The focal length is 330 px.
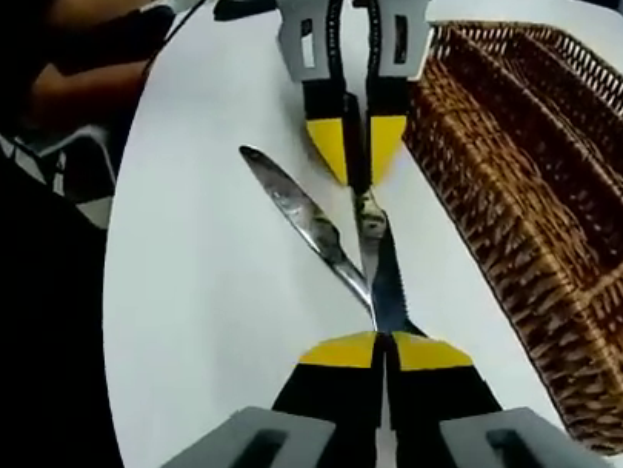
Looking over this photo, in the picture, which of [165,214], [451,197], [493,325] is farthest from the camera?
[165,214]

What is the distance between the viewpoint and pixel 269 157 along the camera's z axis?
0.228 metres

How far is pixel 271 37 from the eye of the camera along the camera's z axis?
1.115 ft

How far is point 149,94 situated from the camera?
0.302 meters

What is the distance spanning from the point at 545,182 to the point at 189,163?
26.2 centimetres

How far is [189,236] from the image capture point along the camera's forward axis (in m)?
0.199

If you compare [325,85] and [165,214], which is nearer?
[325,85]

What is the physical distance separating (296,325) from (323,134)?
106 millimetres

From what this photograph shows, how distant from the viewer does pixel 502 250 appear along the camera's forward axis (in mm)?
142

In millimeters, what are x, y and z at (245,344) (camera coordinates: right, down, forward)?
(-36, 57, 160)

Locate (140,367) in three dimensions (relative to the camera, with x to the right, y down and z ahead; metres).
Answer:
(-0.100, 0.076, 0.155)

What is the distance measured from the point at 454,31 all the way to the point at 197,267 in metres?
0.283

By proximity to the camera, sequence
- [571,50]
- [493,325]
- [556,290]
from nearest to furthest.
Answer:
[556,290], [493,325], [571,50]

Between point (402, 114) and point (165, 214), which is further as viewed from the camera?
point (165, 214)

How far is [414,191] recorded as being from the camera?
0.658ft

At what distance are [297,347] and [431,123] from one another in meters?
0.148

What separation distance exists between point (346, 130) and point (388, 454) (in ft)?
0.562

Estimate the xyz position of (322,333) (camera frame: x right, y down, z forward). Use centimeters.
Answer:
(0.4, 5.0, 15.9)

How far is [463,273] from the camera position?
0.167m

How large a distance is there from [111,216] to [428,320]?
228 millimetres

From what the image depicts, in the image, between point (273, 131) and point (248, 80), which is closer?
point (273, 131)

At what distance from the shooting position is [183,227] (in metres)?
0.203

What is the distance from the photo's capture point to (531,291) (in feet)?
0.409
